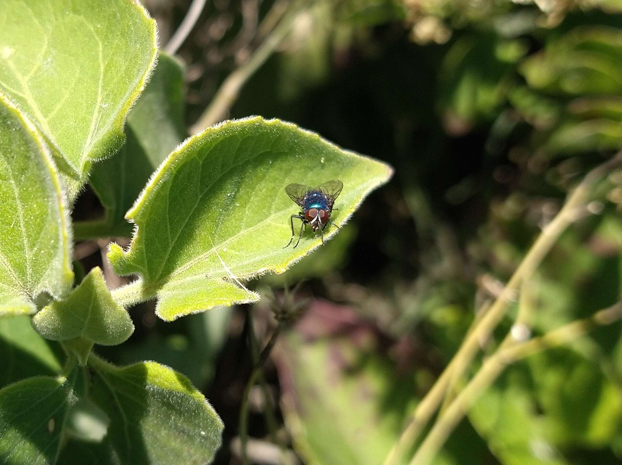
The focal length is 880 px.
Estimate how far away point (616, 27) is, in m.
0.172
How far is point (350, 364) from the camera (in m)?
0.172
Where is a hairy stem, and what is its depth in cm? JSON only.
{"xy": [133, 293], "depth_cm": 10.4}
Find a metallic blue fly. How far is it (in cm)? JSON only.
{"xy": [313, 206], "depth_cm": 12.1}
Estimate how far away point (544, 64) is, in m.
0.171
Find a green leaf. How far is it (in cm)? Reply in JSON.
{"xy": [233, 212], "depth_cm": 10.5}
